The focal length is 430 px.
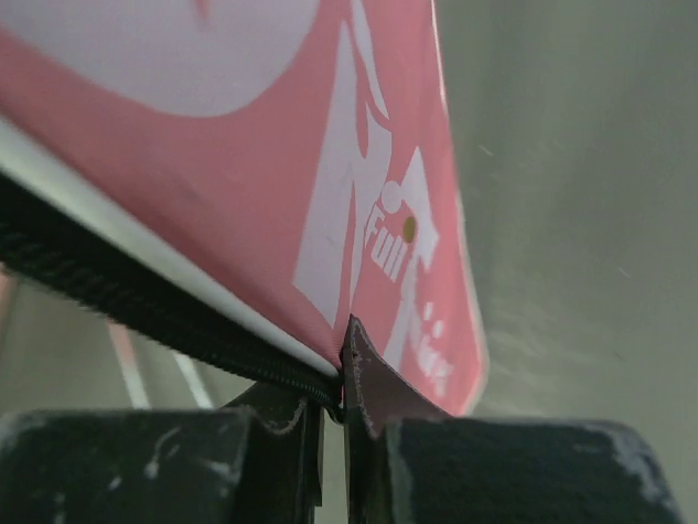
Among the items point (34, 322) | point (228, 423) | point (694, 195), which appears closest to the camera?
point (228, 423)

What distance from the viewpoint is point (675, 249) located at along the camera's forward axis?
1.292 feet

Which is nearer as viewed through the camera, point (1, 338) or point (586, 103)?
point (586, 103)

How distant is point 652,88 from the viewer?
39.5cm

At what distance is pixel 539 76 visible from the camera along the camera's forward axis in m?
0.412

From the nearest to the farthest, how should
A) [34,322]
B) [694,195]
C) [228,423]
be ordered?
[228,423]
[694,195]
[34,322]

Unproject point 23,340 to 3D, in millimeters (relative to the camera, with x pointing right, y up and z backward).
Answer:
(-404, -97, -529)

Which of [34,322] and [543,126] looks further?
[34,322]

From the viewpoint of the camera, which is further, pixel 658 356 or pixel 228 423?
pixel 658 356

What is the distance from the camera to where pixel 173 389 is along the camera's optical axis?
0.491 metres

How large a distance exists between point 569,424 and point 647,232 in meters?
0.449

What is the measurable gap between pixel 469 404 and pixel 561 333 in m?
0.112

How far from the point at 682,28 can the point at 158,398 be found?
0.649m

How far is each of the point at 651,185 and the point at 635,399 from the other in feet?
0.659

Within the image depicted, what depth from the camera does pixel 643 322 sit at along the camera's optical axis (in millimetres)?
400

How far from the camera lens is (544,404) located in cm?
41.8

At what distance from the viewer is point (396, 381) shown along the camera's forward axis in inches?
3.58

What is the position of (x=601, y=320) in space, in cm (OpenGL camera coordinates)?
(24.0, -5.5, -40.7)

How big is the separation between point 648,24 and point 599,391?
1.127ft

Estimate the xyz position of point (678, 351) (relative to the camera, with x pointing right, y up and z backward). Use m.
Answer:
(0.305, -0.083, -0.395)

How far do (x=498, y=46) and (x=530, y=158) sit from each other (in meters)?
0.111

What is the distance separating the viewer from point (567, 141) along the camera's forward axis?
410 mm

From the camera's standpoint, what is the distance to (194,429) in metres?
0.033
